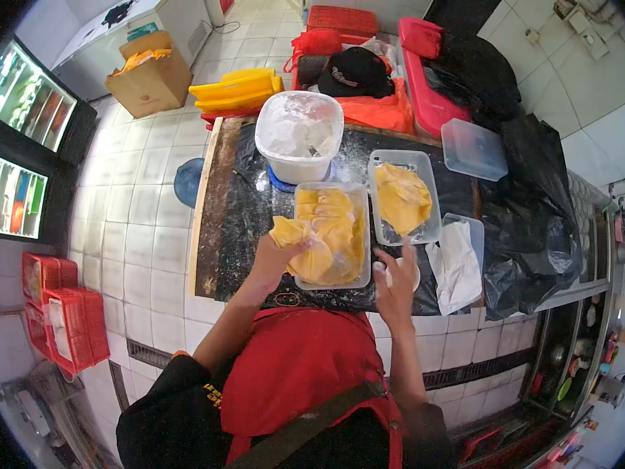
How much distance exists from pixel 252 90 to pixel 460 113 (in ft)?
2.389

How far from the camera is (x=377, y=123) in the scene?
0.713m

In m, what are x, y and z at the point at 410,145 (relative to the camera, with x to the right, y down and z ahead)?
(0.288, -0.264, 0.635)

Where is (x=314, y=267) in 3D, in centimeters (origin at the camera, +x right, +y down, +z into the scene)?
(0.4, 6.1, 44.3)

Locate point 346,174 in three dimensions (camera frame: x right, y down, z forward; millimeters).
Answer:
(86, -154, 602)

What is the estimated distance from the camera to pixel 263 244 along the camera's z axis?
0.414 m

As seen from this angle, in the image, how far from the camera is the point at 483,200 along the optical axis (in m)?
0.601

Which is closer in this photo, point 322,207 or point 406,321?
point 406,321

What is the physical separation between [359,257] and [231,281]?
31.8cm

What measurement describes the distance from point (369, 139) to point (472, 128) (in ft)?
1.105

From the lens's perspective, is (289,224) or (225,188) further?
(225,188)

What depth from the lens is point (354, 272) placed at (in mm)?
570

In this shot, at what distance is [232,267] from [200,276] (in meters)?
0.093

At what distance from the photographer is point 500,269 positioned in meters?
0.558

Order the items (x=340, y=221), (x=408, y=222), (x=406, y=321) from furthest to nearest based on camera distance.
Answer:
(x=408, y=222)
(x=340, y=221)
(x=406, y=321)

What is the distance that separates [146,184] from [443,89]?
190.9 cm

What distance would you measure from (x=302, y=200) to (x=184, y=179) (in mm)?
816

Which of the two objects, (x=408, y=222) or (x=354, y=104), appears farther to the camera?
(x=354, y=104)

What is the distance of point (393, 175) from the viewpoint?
59.2 cm

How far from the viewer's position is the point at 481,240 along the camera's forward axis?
59.3 cm

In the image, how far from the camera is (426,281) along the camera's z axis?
0.574m

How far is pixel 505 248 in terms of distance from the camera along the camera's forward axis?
0.561m

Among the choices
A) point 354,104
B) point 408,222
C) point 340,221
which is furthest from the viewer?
point 354,104
